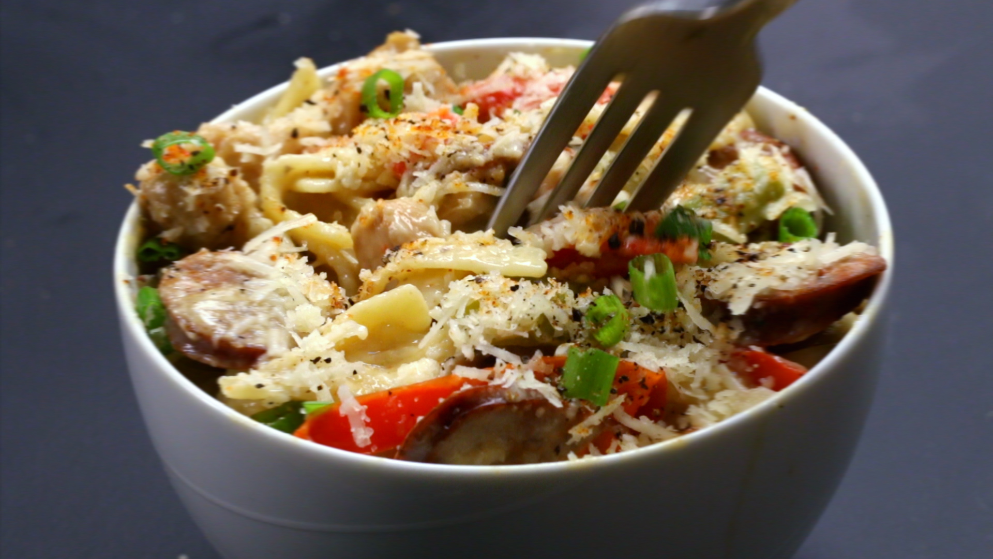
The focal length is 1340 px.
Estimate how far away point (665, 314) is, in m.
0.216
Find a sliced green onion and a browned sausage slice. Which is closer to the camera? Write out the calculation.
Sliced green onion: at (153, 317), depth ≈ 22.6 cm
Browned sausage slice: at (494, 428), depth ≈ 20.1 cm
Comparison: 20.1 < 22.6
Closer: browned sausage slice
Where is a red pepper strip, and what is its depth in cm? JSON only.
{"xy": [381, 415], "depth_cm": 20.5}
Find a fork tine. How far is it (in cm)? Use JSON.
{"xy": [552, 138], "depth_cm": 23.2}
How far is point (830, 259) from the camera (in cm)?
22.0
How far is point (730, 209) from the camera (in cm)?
24.8
